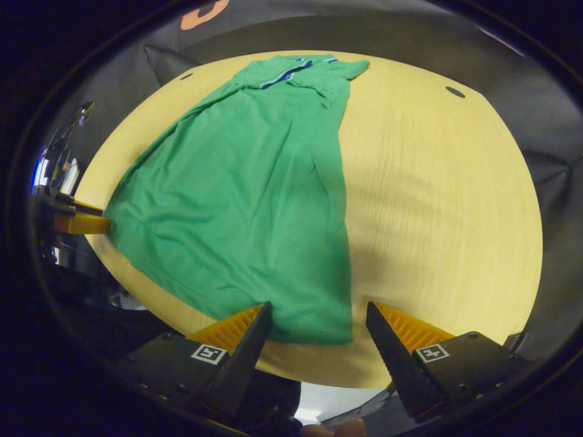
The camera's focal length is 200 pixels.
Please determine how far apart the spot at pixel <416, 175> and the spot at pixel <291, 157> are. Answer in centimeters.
Approximately 13.3 centimeters.
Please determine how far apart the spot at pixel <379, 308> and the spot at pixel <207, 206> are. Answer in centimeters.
Approximately 18.4 centimeters.
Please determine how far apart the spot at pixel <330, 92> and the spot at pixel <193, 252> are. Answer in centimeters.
Approximately 30.1 centimeters.
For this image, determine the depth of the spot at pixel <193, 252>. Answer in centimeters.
Close to 16.7 centimeters.
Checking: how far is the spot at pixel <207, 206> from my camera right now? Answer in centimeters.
That's 18.1 centimeters.
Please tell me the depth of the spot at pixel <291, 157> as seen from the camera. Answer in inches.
The camera is 7.5 inches from the spot at pixel <291, 157>.
